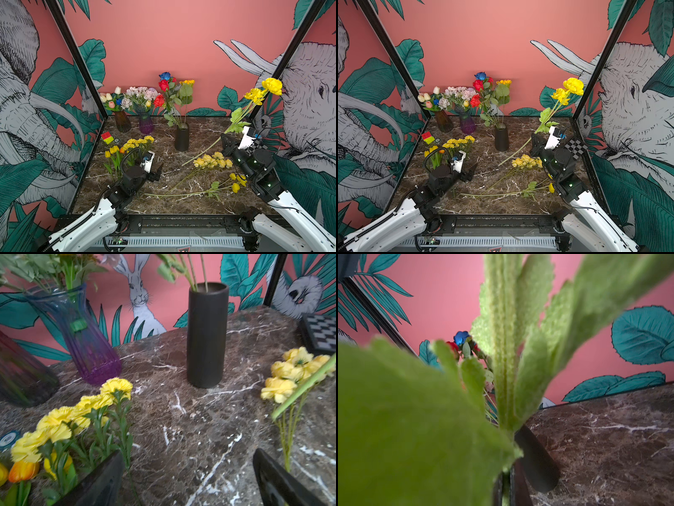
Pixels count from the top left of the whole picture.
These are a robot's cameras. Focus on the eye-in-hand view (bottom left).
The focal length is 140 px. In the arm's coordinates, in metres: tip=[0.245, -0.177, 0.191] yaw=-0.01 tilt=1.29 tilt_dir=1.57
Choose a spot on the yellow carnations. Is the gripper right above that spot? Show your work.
Yellow carnations: pixel (61, 415)
Where the gripper would land: (189, 503)
Gap right in the image ≈ -0.247 m
Gap up in the image ≈ 0.117 m
Image right, in the arm's axes = (cos(yaw), sin(yaw)) = (cos(-0.01), sin(-0.01)) = (1.000, -0.010)
Image up, in the arm's axes = (-sin(yaw), cos(yaw)) = (0.010, 1.000)
Move = gap right × image right + gap up × image up = -0.247 × (1.000, -0.010) + 0.117 × (0.010, 1.000) = (-0.246, 0.119) m
Goal = tip + move = (0.245, -0.177) + (-0.246, 0.119) = (-0.001, -0.058) m
Distance to move = √((-0.246)² + 0.119²) = 0.273 m
Lined up (within 0.02 m)? 0.273 ≥ 0.02, so no
